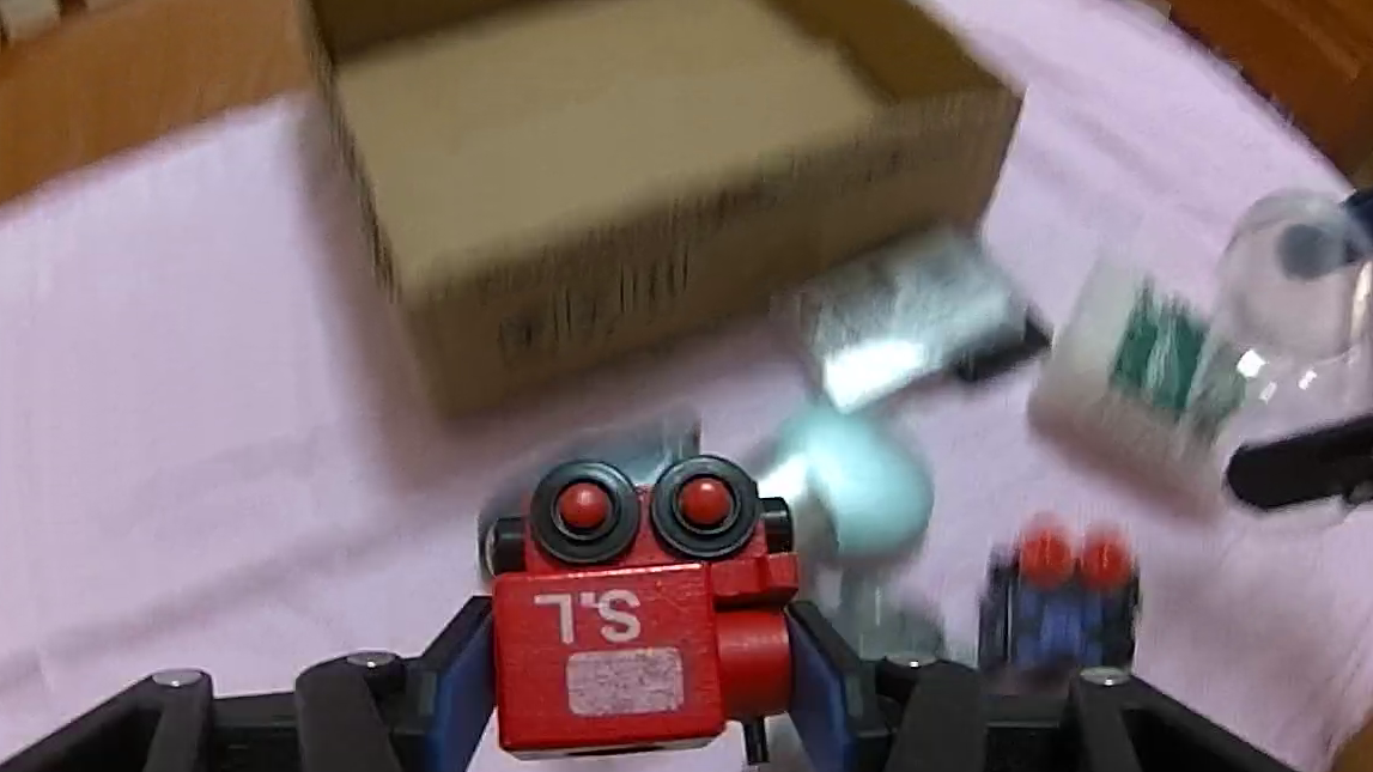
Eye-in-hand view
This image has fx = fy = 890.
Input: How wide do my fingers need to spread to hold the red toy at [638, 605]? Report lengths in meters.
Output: Approx. 0.049 m
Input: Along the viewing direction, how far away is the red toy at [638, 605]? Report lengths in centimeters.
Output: Approx. 13.8 cm
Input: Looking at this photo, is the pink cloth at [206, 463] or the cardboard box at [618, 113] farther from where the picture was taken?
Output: The cardboard box
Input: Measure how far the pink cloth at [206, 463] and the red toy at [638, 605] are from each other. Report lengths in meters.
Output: Approx. 0.241 m
